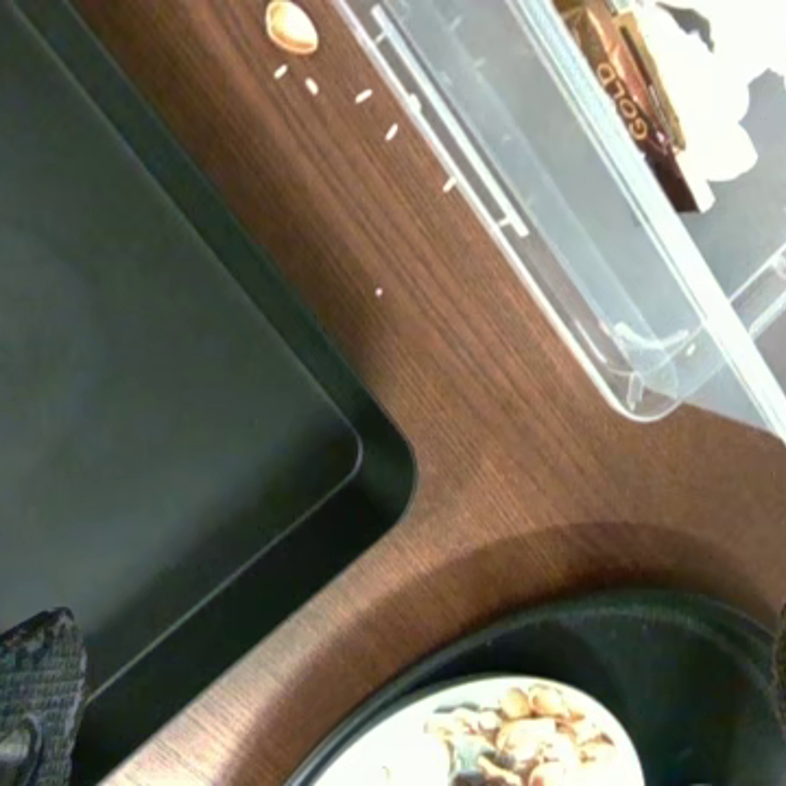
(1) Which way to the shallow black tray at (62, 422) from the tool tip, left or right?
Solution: Hmm, left.
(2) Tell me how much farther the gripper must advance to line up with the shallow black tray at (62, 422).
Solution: About 0.148 m, forward only.
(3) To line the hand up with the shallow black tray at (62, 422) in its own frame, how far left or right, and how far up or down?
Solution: Move the gripper 0.131 m left and 0.046 m down.
